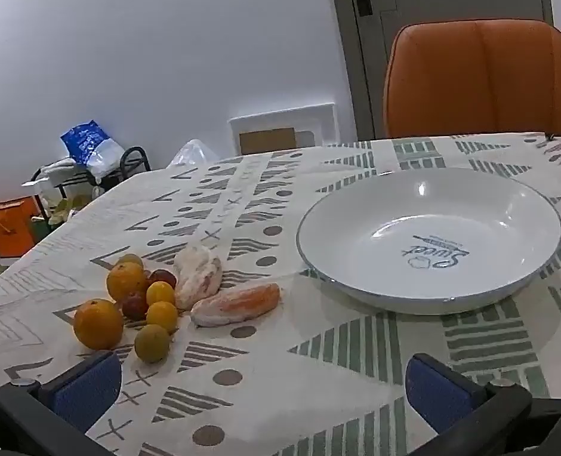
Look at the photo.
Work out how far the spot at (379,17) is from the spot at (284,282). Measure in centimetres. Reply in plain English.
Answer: Somewhere around 156.4 centimetres.
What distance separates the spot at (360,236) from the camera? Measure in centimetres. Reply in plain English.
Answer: Roughly 38.2 centimetres.
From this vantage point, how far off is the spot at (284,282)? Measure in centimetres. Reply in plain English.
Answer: I'd say 35.6 centimetres.
